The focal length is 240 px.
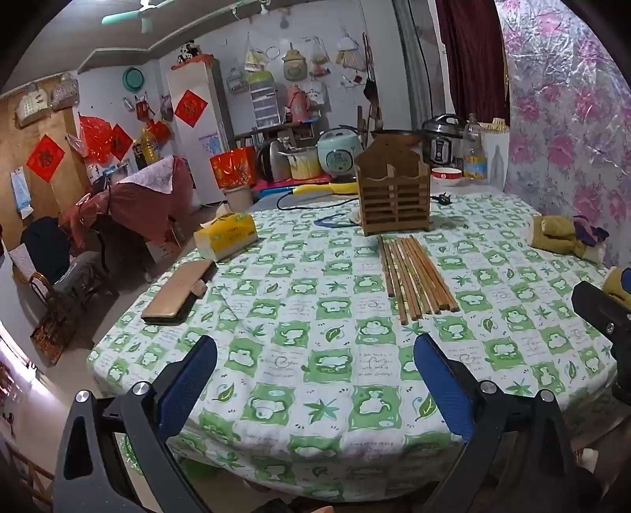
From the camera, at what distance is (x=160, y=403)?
0.191ft

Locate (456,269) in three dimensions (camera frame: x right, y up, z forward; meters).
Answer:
(0.216, -0.001, 0.333)

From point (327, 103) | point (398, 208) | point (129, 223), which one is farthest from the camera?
point (327, 103)

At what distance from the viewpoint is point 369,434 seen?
6.16 inches

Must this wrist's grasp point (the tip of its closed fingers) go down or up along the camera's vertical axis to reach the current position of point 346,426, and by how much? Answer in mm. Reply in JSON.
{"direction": "down", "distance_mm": 92}

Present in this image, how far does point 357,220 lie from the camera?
1.758ft

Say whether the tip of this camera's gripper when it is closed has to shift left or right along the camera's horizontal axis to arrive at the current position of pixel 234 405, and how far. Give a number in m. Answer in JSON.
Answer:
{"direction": "left", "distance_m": 0.077}

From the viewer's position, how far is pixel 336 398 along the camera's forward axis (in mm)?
190

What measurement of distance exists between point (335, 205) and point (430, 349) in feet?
2.058

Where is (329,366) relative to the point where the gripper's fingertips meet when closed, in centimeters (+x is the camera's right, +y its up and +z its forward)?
(1.3, -6.0, 9.3)

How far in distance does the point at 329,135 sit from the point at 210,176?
1.896 m

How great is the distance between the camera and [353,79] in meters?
1.896

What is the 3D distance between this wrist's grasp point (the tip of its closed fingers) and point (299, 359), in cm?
11.9

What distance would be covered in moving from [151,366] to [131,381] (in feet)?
0.121

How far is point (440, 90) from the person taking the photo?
172.7 cm

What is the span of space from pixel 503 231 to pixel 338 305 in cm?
41.4

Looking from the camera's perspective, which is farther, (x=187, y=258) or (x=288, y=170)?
(x=288, y=170)

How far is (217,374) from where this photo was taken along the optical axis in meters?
0.225

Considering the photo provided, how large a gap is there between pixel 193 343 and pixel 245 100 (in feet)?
8.957

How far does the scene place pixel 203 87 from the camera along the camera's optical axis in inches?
68.42

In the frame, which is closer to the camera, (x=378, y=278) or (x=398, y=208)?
(x=378, y=278)

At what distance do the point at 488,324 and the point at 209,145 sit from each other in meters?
2.714

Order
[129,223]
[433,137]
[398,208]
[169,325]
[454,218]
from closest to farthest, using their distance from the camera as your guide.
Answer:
[169,325], [398,208], [454,218], [433,137], [129,223]

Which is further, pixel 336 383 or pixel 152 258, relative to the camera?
pixel 152 258

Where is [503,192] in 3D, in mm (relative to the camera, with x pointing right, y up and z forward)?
(715, 294, 695)

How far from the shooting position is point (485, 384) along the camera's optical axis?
0.062 meters

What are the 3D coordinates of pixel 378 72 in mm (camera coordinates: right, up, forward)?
(591, 1871, 1698)
